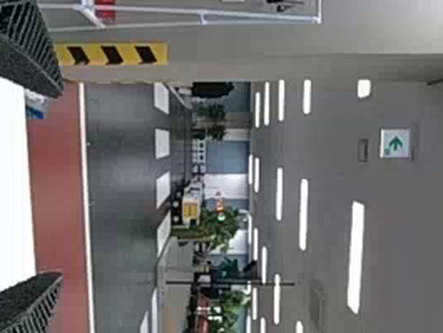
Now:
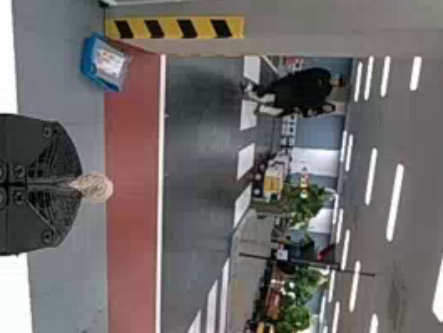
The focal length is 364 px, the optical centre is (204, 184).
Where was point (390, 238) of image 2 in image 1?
[303, 247]
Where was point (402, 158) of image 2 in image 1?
[304, 173]
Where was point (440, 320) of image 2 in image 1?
[355, 313]
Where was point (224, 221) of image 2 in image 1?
[148, 253]
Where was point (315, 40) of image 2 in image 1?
[230, 66]
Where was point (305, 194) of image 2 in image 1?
[222, 217]
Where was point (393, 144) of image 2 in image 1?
[295, 162]
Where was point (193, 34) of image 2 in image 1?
[118, 60]
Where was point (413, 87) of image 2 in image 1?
[306, 111]
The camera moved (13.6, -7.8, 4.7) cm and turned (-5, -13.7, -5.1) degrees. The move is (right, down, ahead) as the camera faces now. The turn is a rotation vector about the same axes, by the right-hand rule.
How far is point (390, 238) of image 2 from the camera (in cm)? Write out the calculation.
Match in image 1: (303, 247)
Lens distortion: small
Without the rotation = (303, 247) rotated by (5, 13.7, 5.1) degrees = (398, 233)
Shift in x = 398 − 390 = 8 px, too small to triangulate
Depth by eye ≈ 599.9 cm
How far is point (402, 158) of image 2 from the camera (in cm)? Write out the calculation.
Match in image 1: (304, 173)
Lens distortion: small
Without the rotation = (304, 173) rotated by (5, 13.7, 5.1) degrees = (409, 152)
Shift in x = 409 − 402 = 7 px, too small to triangulate
Depth by eye ≈ 580.6 cm
